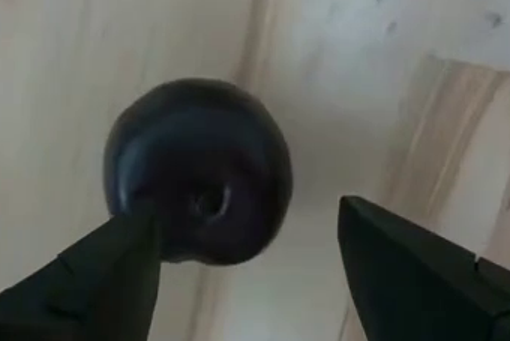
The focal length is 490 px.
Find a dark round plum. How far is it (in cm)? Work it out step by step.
Location: (198, 172)
Opposite edges: (104, 172), (291, 172)
Size in pixels = 291 − 104 = 187 px
True size ≈ 5.2 cm
Depth = focal length × true size ÷ size in pixels = 490 × 5.2 ÷ 187 = 13.6 cm
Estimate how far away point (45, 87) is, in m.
0.17
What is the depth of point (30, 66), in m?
0.17
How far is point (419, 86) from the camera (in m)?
0.17
